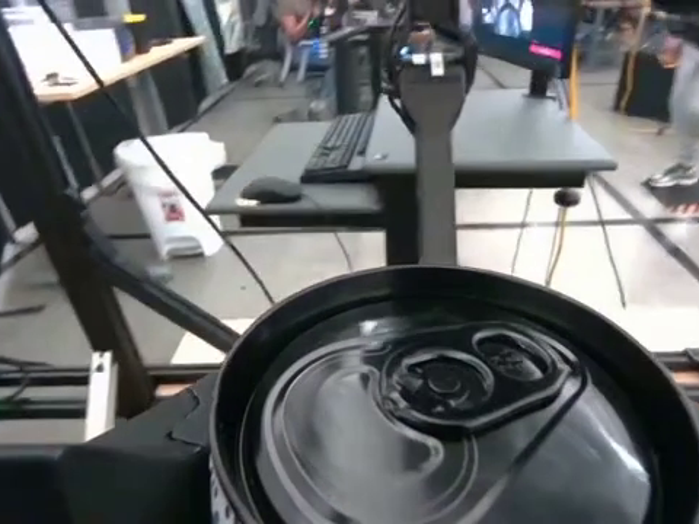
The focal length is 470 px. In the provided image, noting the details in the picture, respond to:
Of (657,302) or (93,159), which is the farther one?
(93,159)

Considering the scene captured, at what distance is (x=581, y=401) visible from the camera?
70 mm

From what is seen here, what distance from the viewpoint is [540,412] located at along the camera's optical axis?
0.218 ft

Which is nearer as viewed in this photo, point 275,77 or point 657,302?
point 657,302

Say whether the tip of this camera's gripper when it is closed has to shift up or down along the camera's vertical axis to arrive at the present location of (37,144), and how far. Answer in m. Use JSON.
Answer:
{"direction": "up", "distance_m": 0.116}

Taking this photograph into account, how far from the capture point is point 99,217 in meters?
3.032

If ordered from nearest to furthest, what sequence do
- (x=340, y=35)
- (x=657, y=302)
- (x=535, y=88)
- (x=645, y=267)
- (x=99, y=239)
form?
(x=99, y=239), (x=535, y=88), (x=657, y=302), (x=645, y=267), (x=340, y=35)

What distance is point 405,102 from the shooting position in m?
0.497

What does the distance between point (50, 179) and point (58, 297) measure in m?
2.190

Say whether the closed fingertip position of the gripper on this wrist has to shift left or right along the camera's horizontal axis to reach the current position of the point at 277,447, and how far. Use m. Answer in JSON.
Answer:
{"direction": "left", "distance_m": 0.024}

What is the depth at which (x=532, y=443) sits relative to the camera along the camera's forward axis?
0.205ft

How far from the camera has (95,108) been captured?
316.7 centimetres

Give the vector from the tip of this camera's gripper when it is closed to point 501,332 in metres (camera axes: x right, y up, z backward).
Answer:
(0.012, 0.007, 0.029)

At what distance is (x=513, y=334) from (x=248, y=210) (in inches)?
34.52

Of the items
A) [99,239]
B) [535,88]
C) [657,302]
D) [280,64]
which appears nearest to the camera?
[99,239]

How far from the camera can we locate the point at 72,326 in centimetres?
207.7

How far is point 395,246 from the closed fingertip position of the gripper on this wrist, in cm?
82.7

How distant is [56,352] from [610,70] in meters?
5.810

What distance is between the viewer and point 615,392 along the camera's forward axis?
0.240 feet

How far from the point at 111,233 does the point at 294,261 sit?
1.190 metres

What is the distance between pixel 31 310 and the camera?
7.237ft

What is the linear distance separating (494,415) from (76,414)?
0.645m

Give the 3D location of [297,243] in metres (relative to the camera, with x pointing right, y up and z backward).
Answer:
(-0.282, 0.100, -2.616)

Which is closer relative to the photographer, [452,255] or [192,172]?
[452,255]

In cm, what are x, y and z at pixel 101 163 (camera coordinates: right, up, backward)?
(-171.1, 67.9, -330.1)

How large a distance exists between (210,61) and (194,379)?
163.97 inches

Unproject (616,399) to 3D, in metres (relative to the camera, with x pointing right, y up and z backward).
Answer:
(0.042, -0.022, -0.072)
